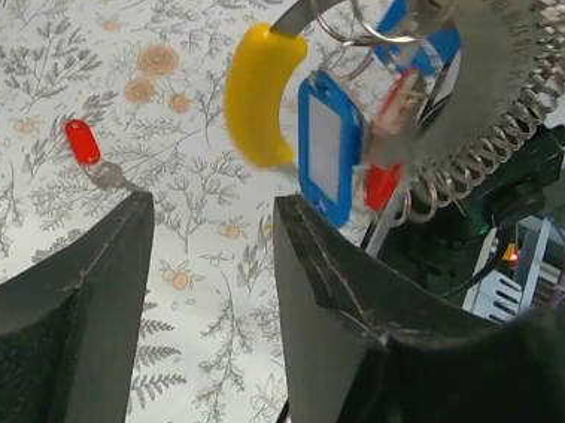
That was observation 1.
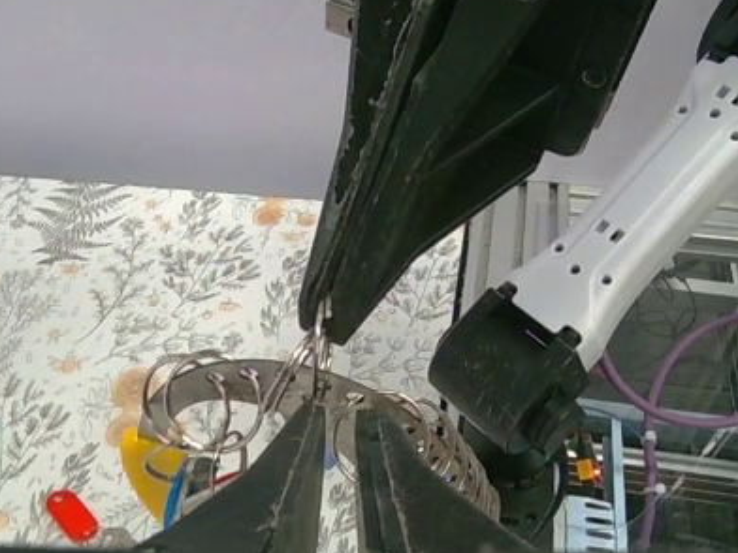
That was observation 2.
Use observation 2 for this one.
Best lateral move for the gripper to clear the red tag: right.
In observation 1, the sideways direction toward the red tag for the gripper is left.
